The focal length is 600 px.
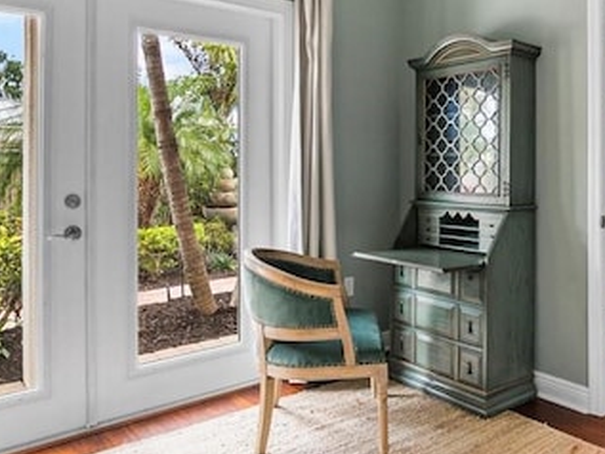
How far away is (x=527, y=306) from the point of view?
9.57 ft

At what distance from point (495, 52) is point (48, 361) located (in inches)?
94.3

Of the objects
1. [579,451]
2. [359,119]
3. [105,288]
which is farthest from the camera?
[359,119]

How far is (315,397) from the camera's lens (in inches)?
121

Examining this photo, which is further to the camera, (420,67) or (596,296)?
(420,67)

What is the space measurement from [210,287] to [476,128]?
1.56 m

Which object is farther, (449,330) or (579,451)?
(449,330)

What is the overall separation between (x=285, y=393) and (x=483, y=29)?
2.16m

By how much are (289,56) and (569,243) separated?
172 cm

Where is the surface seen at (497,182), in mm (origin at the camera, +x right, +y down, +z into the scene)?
(949, -217, 2827)

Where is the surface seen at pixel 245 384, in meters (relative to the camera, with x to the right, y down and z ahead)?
(-0.27, 0.80, 3.29)

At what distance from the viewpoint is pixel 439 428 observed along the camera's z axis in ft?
8.78

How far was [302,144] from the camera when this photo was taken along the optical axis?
315 cm

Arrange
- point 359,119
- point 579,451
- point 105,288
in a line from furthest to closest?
point 359,119
point 105,288
point 579,451

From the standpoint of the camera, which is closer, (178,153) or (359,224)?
(178,153)

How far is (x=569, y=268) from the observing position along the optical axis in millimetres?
2777

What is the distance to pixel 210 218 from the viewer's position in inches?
123

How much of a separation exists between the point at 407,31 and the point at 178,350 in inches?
86.8

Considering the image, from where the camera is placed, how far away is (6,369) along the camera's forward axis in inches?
107

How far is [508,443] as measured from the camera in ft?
8.24

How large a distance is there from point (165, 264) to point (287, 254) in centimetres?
60

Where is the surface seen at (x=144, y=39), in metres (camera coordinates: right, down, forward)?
(-0.72, -0.88, 2.84)

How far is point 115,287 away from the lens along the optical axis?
289 centimetres
